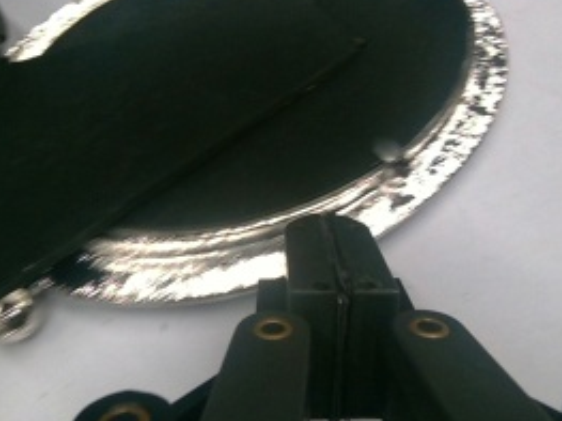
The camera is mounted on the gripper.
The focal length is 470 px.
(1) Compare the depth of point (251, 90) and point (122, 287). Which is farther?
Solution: point (251, 90)
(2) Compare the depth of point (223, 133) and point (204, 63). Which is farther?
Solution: point (204, 63)
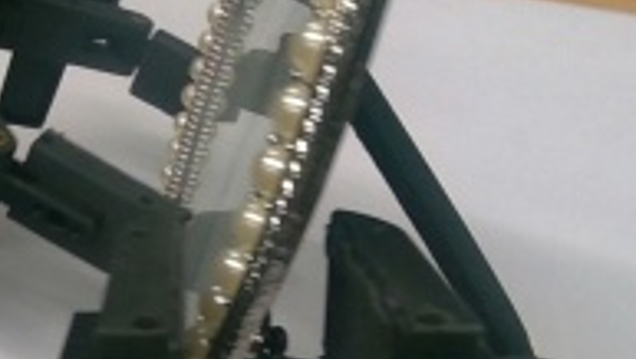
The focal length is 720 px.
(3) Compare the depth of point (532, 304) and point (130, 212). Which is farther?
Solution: point (532, 304)
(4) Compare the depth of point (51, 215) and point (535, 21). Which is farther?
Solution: point (535, 21)
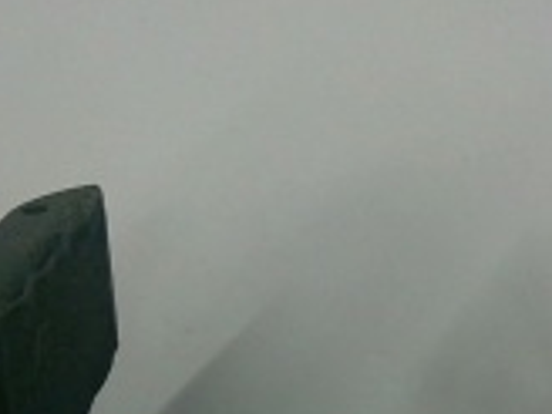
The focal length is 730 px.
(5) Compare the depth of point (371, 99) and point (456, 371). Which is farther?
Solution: point (371, 99)
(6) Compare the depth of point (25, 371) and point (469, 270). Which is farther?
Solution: point (469, 270)
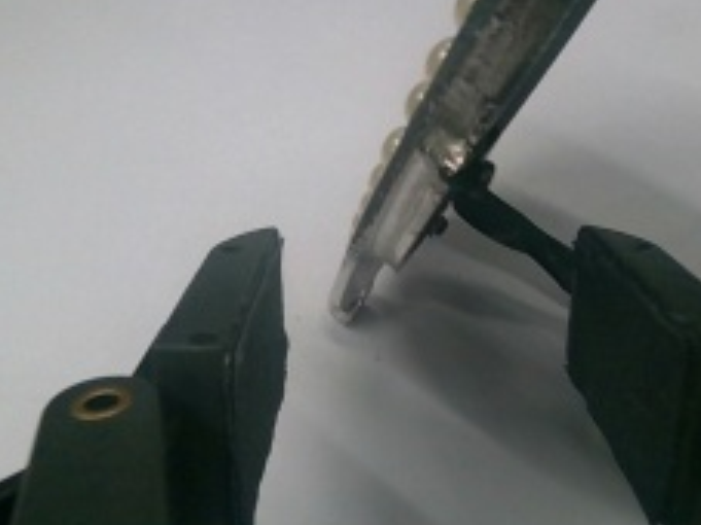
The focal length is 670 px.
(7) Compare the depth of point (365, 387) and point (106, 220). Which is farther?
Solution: point (106, 220)
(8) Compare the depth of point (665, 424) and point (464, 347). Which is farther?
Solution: point (464, 347)
